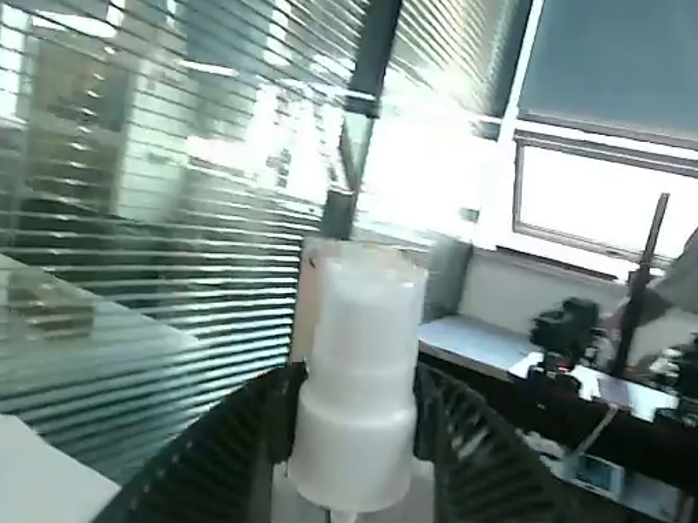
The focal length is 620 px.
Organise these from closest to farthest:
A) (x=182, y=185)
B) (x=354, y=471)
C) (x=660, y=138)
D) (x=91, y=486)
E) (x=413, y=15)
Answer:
(x=354, y=471) < (x=91, y=486) < (x=182, y=185) < (x=413, y=15) < (x=660, y=138)

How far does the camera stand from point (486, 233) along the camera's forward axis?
2.10 m

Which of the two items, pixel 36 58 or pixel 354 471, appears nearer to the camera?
pixel 354 471

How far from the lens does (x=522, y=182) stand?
2039mm

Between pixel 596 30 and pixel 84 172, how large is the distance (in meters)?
1.67

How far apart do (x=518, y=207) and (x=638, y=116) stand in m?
0.45

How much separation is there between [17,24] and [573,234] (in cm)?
170.9

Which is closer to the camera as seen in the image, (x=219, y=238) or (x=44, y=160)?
(x=44, y=160)

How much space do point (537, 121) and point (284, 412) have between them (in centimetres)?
202.7

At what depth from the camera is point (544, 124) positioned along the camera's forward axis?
1979 millimetres

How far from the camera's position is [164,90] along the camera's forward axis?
81.3 centimetres

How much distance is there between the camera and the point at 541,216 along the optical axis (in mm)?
2022

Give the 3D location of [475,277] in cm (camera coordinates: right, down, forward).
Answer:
(43.7, 5.5, 212.1)

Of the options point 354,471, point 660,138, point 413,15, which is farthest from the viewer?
point 660,138

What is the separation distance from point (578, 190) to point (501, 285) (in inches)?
15.55

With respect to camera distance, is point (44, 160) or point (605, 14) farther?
point (605, 14)

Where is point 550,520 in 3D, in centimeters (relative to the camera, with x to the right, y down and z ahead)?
(2.7, 3.5, 8.3)

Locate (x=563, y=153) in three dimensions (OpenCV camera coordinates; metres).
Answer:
(0.689, -0.347, 1.977)

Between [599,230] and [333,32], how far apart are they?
1.23 metres

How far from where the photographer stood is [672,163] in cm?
183.0

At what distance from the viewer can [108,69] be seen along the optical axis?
0.74 meters

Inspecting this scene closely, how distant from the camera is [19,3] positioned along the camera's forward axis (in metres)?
0.64

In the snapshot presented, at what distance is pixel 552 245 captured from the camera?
2009 millimetres
